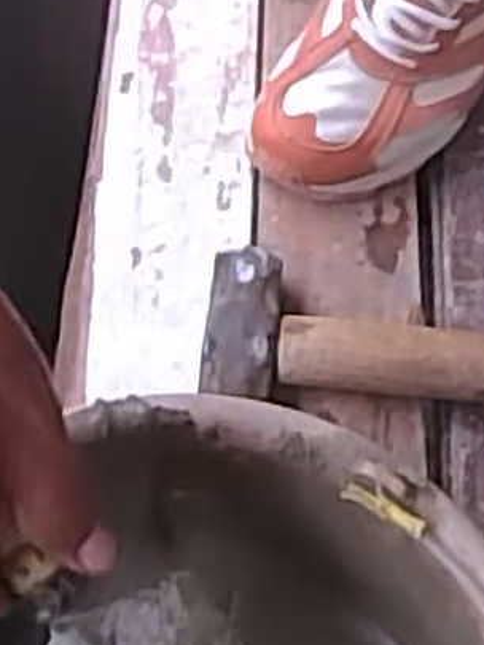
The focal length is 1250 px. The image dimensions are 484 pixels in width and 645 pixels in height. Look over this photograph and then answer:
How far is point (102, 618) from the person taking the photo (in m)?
0.47

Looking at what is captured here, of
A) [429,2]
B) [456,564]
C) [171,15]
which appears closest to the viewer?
[456,564]

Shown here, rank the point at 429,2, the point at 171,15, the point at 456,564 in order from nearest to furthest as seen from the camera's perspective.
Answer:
the point at 456,564
the point at 429,2
the point at 171,15

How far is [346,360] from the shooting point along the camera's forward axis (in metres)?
0.67

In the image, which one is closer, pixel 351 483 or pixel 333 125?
pixel 351 483

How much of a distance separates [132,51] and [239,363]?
0.23m

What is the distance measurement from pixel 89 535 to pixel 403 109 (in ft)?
1.19

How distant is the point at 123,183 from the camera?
2.423 feet

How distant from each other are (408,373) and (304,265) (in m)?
0.09

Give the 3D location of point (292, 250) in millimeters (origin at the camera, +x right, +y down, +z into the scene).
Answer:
(29, -41, 723)

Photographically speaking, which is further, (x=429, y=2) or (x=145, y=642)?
(x=429, y=2)

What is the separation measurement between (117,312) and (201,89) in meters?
0.15

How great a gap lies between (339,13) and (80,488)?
1.259 feet

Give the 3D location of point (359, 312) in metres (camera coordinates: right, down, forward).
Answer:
(0.066, -0.006, 0.707)

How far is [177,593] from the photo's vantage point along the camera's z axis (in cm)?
48.2

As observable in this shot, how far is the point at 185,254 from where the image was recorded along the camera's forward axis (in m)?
0.72

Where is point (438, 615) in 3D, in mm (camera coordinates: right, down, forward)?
(78, 114, 510)

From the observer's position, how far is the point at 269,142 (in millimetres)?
697

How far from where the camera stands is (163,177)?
0.74 m

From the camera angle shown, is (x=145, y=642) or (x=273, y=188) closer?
(x=145, y=642)

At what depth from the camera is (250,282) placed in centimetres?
67.7

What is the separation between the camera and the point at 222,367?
0.66 m

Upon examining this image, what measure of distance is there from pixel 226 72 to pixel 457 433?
0.26 m
